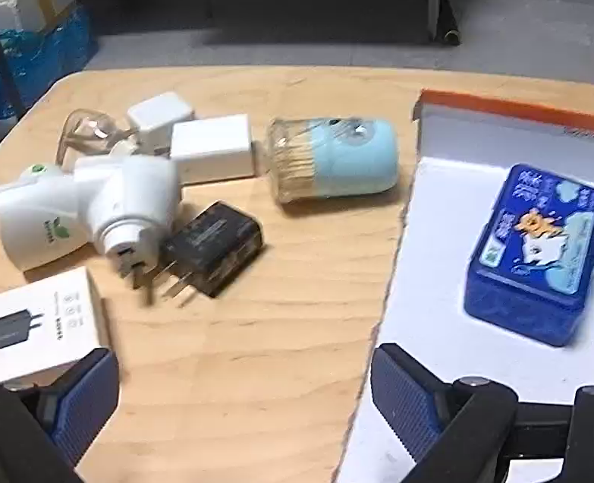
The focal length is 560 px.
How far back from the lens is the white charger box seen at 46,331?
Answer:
approximately 0.246 metres
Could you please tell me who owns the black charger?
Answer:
Sorry, I can't tell from the photo.
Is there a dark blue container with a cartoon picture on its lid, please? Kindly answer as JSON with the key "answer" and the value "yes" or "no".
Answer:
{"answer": "yes"}
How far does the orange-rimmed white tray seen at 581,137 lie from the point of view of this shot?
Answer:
approximately 0.310 metres
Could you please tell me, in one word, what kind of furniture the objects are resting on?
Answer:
Table
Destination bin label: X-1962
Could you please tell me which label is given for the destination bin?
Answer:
The label is X-1962.
